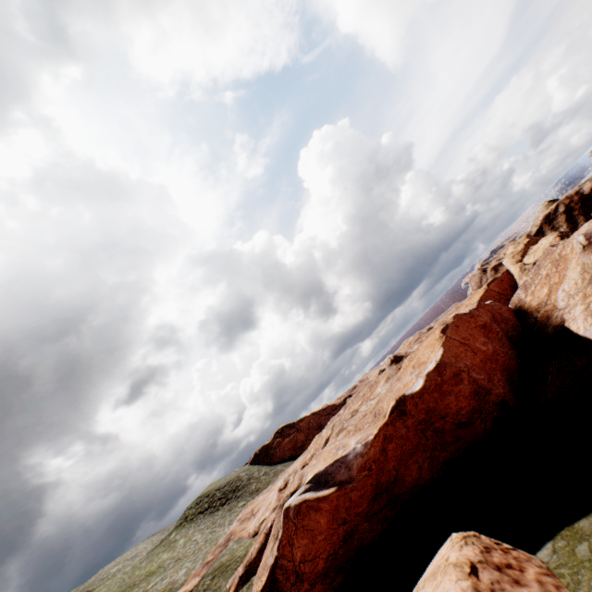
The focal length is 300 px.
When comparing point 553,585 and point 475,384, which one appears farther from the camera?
point 475,384

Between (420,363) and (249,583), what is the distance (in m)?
23.3

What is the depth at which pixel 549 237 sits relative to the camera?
47031 millimetres

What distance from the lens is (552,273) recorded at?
34.5 meters

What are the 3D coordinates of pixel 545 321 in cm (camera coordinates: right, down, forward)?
(2774, 283, 3294)

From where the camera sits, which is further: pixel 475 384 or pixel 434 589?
pixel 475 384

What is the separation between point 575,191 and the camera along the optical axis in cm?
5222

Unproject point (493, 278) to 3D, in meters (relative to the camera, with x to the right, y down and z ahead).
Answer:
(35.24, -3.05, 52.81)

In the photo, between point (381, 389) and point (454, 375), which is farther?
point (381, 389)

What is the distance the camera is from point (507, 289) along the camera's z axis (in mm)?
50938

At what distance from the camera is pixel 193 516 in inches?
2071

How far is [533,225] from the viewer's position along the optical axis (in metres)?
61.5

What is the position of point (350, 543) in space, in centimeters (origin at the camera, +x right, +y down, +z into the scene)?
(358, 1639, 1961)

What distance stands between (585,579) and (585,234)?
28978 millimetres

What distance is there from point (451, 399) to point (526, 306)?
2304 centimetres

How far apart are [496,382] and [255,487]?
143ft

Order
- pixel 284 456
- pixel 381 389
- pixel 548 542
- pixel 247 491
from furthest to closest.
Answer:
pixel 284 456 > pixel 247 491 > pixel 381 389 > pixel 548 542

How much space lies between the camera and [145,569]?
42.4 metres

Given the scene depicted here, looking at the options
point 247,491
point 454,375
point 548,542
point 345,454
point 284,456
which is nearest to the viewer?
point 548,542

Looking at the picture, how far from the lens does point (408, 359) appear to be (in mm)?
31828

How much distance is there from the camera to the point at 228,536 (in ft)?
116

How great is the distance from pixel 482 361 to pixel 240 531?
111 feet

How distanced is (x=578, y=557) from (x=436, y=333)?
18182 millimetres
